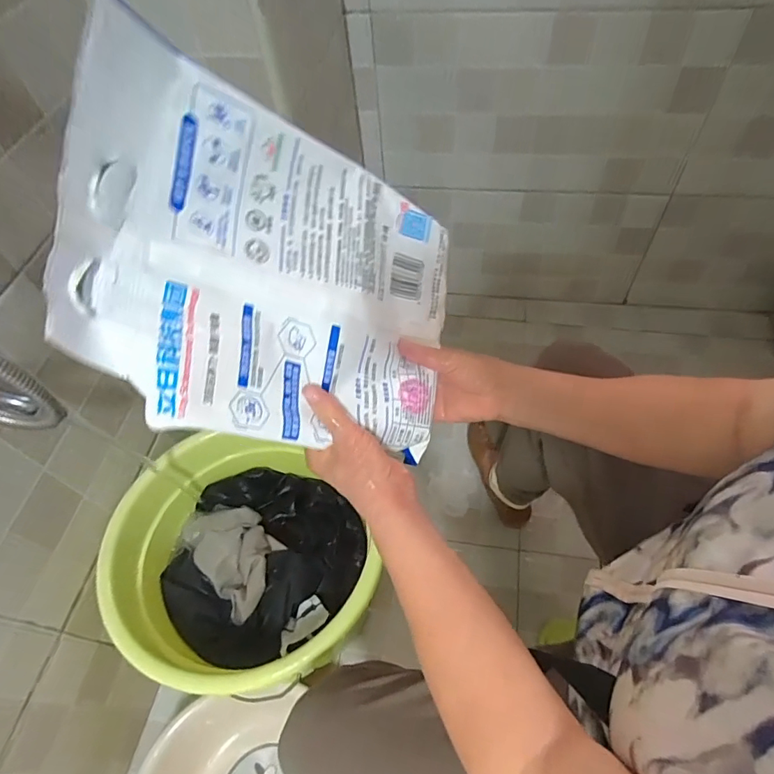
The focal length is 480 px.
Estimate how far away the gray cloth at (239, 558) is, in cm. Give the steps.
Opposite edges: (193, 515), (257, 606)
Actual span ≈ 16.5 cm
Apparent span = √((257 - 193)² + (606 - 515)²) = 111 px
Depth = focal length · actual span / apparent span = 480 · 16.5 / 111 = 71.4 cm
